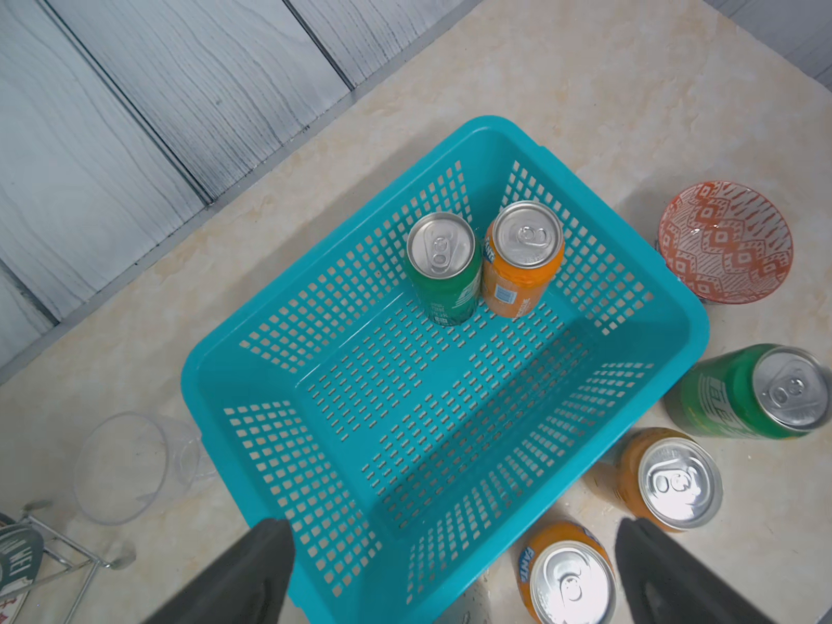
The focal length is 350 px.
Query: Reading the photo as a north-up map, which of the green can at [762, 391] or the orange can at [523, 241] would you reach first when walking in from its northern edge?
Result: the orange can
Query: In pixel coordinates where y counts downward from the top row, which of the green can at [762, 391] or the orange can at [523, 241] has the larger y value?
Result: the green can
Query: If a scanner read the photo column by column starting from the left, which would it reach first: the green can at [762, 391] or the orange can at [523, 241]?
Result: the orange can
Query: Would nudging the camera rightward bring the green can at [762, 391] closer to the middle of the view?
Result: yes
